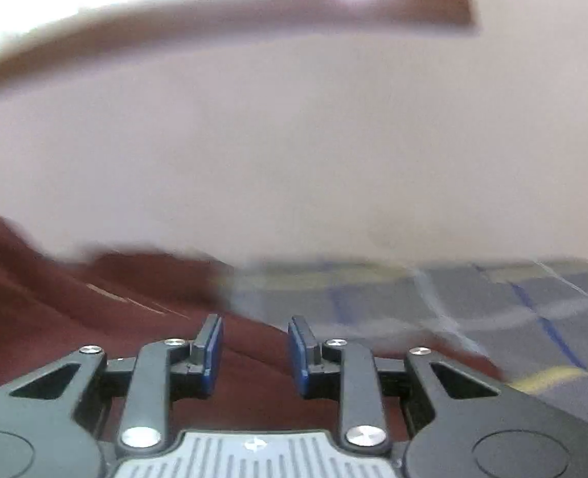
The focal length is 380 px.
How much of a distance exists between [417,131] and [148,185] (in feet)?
1.29

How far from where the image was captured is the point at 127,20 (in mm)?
463

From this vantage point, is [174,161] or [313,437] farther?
[174,161]

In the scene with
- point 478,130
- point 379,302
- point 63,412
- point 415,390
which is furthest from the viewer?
point 478,130

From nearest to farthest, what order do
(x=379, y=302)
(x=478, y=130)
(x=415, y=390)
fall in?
(x=415, y=390), (x=379, y=302), (x=478, y=130)

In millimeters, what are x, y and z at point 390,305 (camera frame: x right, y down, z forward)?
(99, 68, 382)

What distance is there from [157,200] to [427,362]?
52.9 cm

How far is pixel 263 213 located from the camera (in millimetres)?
542

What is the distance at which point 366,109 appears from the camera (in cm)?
48.3

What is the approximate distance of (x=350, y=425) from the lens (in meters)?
0.06

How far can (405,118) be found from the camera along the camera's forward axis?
1.574ft

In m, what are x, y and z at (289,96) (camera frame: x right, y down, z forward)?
(-0.004, -0.189, 0.487)

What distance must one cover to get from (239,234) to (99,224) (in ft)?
0.79

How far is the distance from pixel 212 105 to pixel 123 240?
0.26 m

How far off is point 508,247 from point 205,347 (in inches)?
21.49

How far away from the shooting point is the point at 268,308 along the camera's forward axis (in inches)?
15.72

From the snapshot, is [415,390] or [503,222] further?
[503,222]

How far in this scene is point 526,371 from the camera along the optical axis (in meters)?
0.25

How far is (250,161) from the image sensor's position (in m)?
0.52

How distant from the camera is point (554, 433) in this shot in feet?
0.17

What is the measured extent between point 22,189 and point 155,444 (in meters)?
0.70

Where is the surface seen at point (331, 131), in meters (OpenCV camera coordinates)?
(0.051, -0.143, 0.497)
